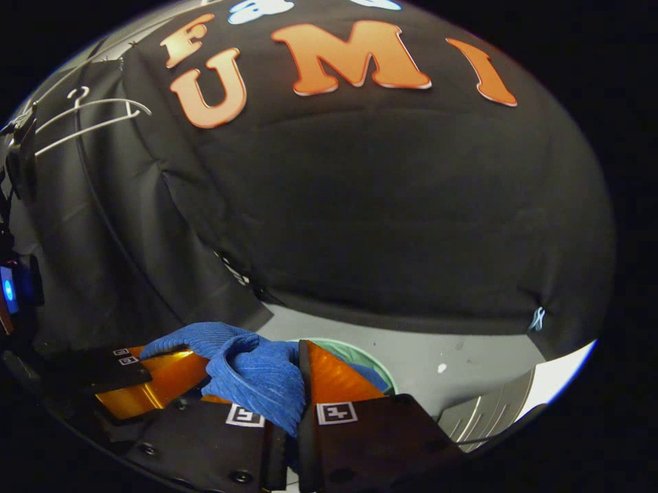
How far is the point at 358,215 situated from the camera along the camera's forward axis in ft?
2.435

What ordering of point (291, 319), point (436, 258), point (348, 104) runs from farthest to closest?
point (291, 319) > point (436, 258) > point (348, 104)

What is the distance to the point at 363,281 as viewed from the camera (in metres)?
0.927

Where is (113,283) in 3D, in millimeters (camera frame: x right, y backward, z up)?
(-839, -538, -165)

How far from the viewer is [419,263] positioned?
78.5 cm

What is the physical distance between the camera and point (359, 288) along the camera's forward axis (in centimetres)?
95.9

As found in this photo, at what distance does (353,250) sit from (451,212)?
0.403 m

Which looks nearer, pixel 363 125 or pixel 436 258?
pixel 363 125

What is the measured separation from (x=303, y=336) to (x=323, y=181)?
868 millimetres

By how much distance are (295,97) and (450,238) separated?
719 millimetres

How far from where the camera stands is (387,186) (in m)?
0.648

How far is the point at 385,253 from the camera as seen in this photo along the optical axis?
2.648 ft

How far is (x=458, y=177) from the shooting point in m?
0.547

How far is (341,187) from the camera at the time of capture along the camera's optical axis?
694 millimetres

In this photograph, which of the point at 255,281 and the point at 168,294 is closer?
the point at 168,294

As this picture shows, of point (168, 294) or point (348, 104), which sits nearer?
point (348, 104)

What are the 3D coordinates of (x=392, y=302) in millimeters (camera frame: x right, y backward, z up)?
(301, -955, -289)

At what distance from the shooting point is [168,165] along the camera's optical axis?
76.2 cm

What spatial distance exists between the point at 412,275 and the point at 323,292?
0.448 m

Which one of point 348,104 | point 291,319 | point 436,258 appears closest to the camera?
point 348,104

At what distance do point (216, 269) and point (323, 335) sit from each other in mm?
677

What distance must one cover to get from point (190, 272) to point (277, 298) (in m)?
0.509

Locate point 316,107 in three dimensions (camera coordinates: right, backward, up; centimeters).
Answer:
(-1.4, -53.2, 47.2)
